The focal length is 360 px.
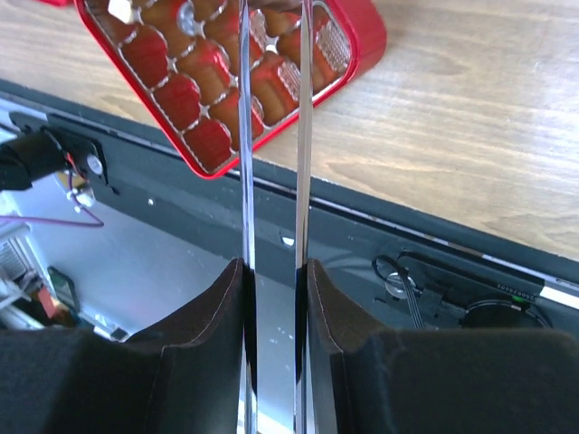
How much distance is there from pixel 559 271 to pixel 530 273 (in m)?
0.019

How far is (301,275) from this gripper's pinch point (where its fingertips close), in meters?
0.023

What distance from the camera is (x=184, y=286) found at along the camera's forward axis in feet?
1.824

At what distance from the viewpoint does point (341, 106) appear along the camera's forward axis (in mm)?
279

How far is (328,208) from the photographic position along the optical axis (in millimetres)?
345

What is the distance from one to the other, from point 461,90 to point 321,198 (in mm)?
153

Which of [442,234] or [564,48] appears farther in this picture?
[442,234]

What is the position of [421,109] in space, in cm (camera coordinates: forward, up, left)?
(25.1, 7.8, -9.2)

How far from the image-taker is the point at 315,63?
0.856 feet

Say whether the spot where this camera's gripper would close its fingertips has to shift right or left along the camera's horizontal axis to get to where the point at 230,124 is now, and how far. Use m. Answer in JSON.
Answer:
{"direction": "left", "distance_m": 0.047}

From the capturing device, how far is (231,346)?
9.3 cm

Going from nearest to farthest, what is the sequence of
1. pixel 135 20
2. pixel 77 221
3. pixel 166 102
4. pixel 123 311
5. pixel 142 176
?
1. pixel 135 20
2. pixel 166 102
3. pixel 142 176
4. pixel 77 221
5. pixel 123 311

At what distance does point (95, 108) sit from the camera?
17.13 inches

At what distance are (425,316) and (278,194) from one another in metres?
0.188

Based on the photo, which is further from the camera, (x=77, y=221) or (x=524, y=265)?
(x=77, y=221)

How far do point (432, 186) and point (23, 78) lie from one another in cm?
54.3

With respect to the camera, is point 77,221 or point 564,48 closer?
point 564,48

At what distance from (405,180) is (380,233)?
2.44 inches

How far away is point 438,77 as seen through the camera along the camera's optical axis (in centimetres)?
23.6

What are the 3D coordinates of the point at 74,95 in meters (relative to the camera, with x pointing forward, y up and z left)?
(0.443, 0.156, 0.274)

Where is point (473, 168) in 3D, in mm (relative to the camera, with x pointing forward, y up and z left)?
(255, 36, -131)

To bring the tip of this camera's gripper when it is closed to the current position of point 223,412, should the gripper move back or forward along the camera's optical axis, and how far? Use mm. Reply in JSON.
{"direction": "back", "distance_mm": 66}

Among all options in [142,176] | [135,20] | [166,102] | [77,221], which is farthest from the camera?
[77,221]

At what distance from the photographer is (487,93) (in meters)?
0.226

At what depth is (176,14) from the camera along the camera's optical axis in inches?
11.19

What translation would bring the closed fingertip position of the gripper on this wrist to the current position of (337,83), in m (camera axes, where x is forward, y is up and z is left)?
(0.064, 0.101, -0.034)

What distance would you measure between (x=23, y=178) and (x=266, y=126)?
1.282ft
